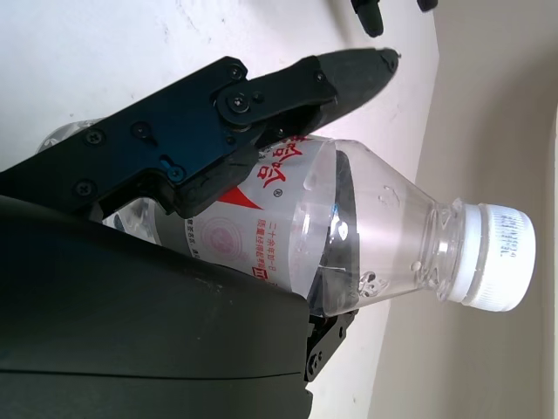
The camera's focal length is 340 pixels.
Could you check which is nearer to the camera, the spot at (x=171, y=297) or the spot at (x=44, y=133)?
The spot at (x=171, y=297).

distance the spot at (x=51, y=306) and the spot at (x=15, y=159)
Approx. 0.131 m.

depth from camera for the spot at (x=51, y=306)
Approx. 0.047 m.

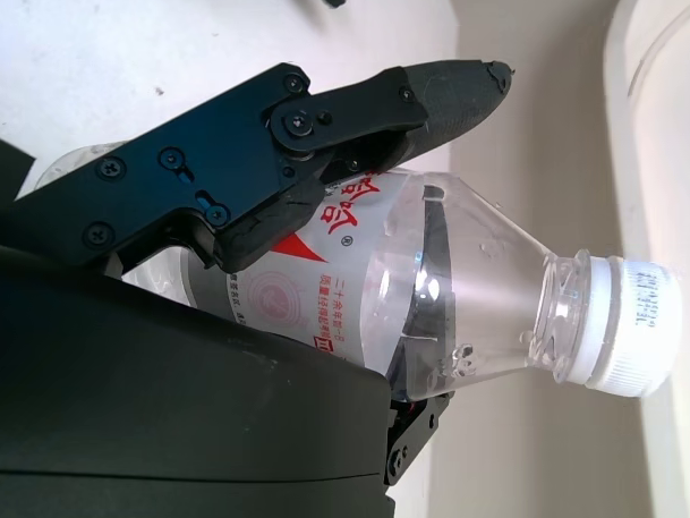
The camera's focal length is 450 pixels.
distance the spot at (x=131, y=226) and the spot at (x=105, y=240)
Approx. 0.004 m.

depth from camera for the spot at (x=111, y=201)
Approx. 0.067 m.

